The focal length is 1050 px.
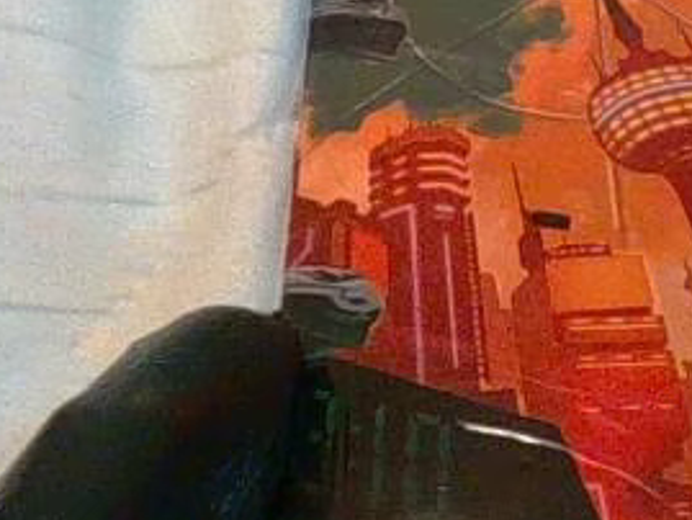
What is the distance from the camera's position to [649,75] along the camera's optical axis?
11.8 cm

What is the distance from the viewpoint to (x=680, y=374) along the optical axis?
3.90 inches

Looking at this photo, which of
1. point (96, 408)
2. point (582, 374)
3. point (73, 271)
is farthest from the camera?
point (73, 271)

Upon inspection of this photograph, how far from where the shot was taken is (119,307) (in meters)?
0.124

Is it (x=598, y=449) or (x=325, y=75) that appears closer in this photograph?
(x=598, y=449)

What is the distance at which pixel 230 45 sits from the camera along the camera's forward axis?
141 millimetres

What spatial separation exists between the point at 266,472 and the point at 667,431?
0.038m

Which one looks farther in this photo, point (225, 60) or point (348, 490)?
point (225, 60)

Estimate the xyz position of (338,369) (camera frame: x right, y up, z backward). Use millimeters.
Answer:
(0, -11, -106)

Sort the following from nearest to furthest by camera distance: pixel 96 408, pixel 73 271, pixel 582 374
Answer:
pixel 96 408, pixel 582 374, pixel 73 271

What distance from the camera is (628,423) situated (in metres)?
0.097

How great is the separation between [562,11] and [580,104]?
15 mm

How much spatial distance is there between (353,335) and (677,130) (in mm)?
43

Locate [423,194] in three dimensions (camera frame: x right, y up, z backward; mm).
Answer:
(9, 7, -115)

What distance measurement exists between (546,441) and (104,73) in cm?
7.8

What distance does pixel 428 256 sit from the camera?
0.365 ft

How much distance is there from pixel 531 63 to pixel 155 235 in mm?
49

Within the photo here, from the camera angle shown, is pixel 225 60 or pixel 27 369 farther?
pixel 225 60

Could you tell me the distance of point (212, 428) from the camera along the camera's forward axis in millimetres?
82

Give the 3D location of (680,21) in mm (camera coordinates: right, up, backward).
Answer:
(40, 29, -122)

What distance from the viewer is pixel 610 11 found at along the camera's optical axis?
124 mm

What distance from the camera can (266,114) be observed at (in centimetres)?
13.3

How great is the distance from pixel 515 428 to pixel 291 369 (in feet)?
0.072
